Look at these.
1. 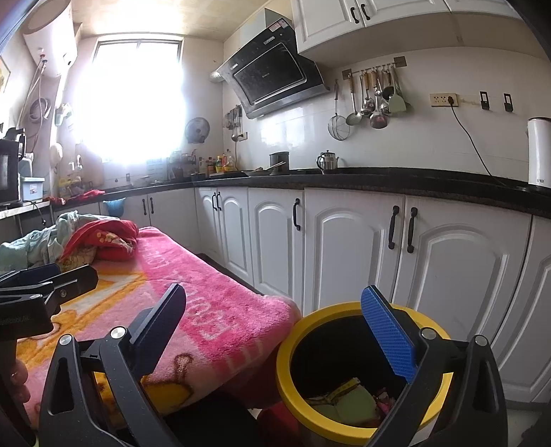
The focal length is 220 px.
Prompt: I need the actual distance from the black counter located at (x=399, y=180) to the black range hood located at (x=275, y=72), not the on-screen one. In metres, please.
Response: 1.291 m

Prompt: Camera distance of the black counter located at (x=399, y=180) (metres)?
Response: 0.514 m

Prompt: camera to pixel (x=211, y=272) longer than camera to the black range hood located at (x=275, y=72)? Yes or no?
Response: No

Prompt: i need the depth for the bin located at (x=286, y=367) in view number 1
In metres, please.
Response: 0.239 m

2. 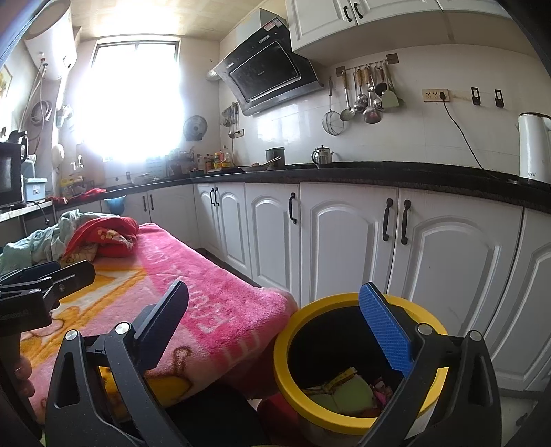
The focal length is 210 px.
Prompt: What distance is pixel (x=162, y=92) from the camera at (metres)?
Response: 1.824 m

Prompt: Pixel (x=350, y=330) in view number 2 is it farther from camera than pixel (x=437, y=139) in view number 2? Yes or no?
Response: No

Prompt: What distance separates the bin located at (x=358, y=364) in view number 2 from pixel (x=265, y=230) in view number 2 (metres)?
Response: 0.778 m

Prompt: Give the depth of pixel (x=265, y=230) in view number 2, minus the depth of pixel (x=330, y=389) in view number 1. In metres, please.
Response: 0.700 m

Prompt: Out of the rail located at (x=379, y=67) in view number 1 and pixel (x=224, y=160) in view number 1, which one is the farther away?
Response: Pixel (x=224, y=160) in view number 1

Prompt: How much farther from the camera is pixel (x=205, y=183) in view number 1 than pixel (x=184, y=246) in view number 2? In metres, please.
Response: 0.980 m

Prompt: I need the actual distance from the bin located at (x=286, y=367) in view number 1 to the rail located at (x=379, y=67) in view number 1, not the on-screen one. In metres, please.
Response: 1.409 m

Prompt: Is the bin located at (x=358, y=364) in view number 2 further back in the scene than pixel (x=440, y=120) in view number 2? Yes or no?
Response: No

